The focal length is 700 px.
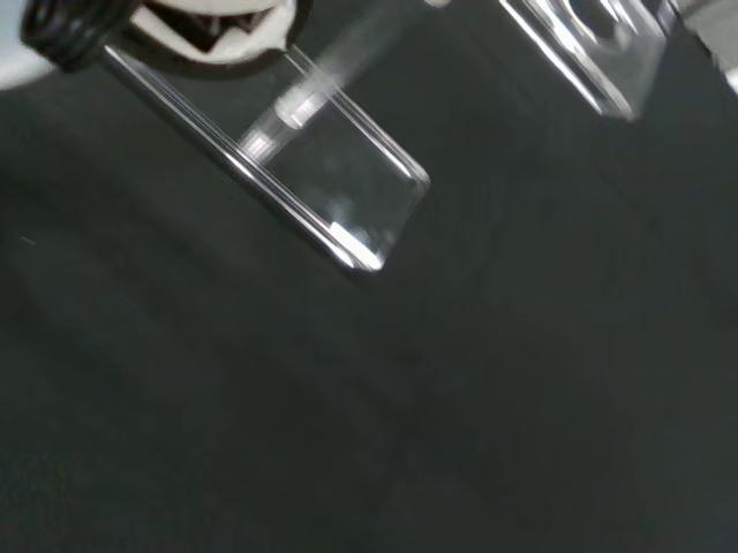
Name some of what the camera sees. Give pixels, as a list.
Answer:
- clear walled scoop [334, 190]

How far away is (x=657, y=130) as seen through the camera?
0.703 meters

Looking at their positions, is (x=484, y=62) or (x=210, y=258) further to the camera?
(x=484, y=62)

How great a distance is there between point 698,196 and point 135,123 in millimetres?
561

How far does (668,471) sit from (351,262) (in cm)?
30.2

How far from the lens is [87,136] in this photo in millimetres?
349

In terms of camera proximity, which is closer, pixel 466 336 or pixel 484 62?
pixel 466 336

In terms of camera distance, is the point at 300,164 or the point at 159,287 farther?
the point at 300,164

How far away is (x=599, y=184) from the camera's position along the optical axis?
1.994ft

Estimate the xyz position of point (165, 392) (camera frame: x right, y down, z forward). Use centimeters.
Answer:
(-9.7, 5.4, 33.0)

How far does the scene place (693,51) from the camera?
81.6 centimetres

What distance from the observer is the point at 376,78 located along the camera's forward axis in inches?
19.14

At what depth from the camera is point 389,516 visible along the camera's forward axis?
379 millimetres

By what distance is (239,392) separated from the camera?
0.352 metres

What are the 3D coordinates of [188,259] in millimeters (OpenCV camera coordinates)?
(-94, -9, 359)

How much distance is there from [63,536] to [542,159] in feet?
1.425

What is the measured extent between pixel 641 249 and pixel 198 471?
0.439 m

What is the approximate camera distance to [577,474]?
1.557 feet
